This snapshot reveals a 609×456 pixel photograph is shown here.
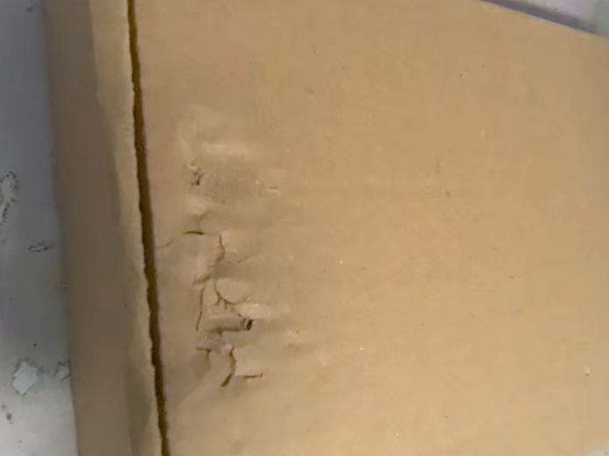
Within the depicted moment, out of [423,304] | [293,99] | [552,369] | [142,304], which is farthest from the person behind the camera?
[552,369]

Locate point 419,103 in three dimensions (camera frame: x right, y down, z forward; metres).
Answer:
(0.037, -0.035, 0.186)

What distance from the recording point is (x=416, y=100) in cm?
18.5

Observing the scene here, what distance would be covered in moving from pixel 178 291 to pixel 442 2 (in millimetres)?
125

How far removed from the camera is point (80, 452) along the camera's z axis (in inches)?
6.64

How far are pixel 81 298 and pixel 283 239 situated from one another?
57mm

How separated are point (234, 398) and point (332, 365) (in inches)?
1.18

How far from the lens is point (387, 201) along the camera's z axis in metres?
0.175

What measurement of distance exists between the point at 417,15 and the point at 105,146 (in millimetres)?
106

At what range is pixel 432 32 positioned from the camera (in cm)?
19.1

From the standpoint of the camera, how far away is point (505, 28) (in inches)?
8.42

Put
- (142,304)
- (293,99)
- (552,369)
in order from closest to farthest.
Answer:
(142,304) < (293,99) < (552,369)

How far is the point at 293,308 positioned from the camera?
154 mm

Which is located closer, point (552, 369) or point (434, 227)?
point (434, 227)

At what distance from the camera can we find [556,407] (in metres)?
0.219

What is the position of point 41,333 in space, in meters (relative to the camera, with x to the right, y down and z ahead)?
(-0.074, 0.029, 0.169)

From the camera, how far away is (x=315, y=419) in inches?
6.11

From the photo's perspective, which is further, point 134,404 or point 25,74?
point 25,74

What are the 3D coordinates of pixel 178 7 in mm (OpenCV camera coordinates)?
(-29, -47, 142)

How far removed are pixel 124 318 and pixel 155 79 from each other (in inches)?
2.00

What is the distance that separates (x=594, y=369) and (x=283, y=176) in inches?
6.47

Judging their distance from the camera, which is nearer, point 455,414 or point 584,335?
point 455,414

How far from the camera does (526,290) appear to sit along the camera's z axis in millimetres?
212
